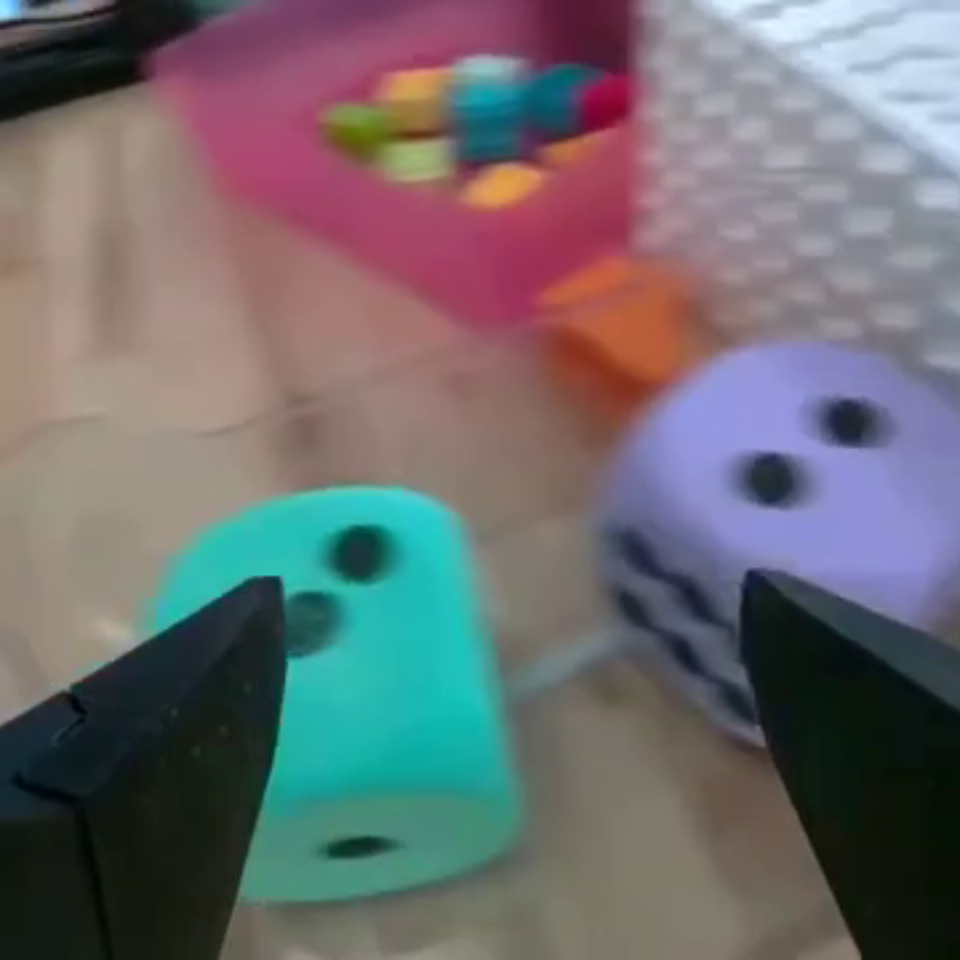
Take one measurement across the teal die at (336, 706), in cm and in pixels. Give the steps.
Physical size ≈ 10.6 cm
Edge pixels: (289, 493), (378, 894)
Size in pixels = √((378 − 289)² + (894 − 493)²) = 411 px
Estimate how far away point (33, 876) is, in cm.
5.3
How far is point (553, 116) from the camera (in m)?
0.447
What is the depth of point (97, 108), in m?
0.569
